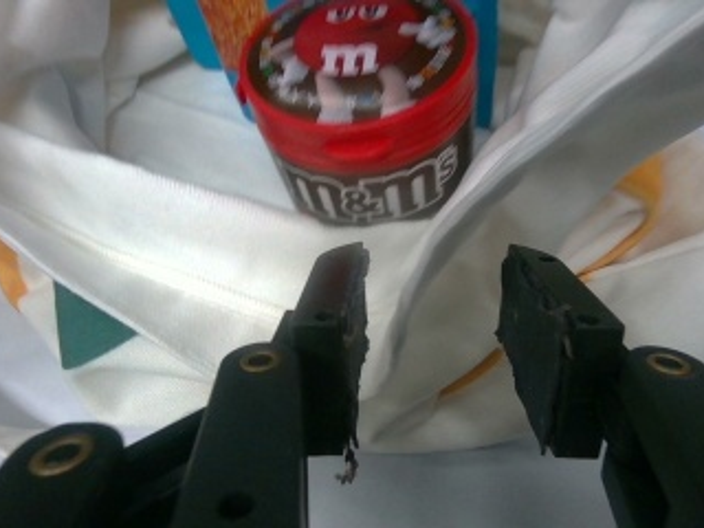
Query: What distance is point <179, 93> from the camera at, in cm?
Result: About 24.7 cm.
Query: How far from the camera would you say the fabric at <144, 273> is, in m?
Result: About 0.134 m.
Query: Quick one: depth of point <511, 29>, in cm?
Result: About 19.0 cm.
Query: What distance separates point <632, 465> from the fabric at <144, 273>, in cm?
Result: About 12.1 cm.
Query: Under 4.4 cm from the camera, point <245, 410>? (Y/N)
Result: N.
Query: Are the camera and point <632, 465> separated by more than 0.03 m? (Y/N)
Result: Y.
